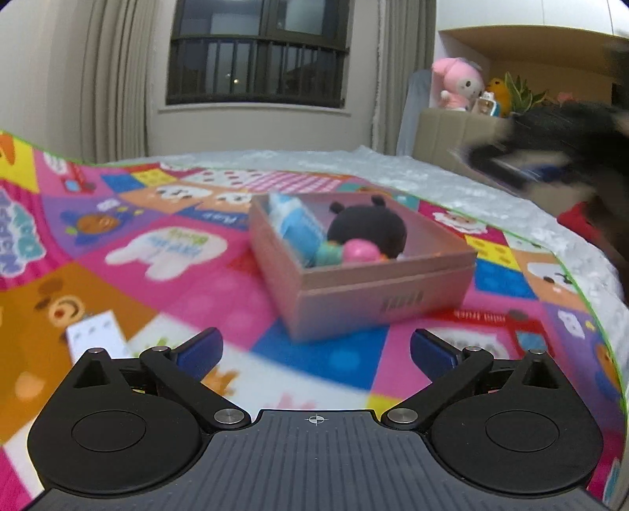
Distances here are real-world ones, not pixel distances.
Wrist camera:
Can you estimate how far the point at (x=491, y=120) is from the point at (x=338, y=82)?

approx 145.9 centimeters

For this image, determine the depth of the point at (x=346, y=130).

It's about 223.2 centimeters away.

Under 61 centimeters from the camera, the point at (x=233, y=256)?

Yep.

